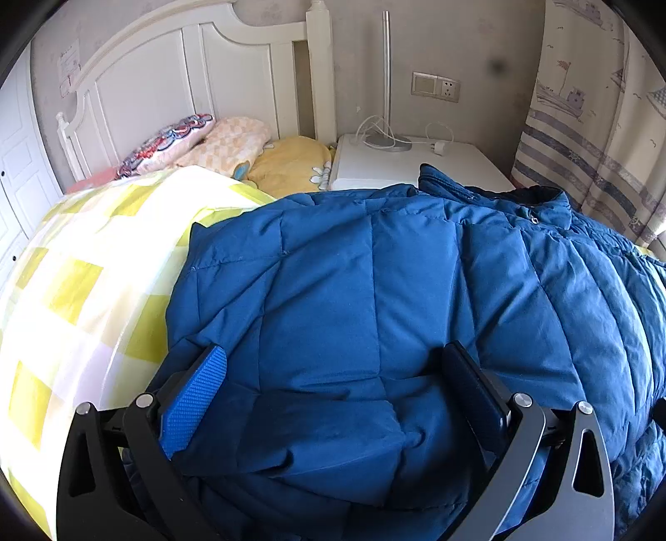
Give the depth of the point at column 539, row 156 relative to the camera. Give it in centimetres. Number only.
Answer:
48.5
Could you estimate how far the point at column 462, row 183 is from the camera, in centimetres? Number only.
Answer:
55.9
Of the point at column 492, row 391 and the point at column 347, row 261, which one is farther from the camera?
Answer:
point at column 347, row 261
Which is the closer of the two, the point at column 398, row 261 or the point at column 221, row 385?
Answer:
point at column 221, row 385
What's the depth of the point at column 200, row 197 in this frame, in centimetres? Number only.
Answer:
23.4
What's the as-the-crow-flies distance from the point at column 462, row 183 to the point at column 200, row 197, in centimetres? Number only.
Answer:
58.4
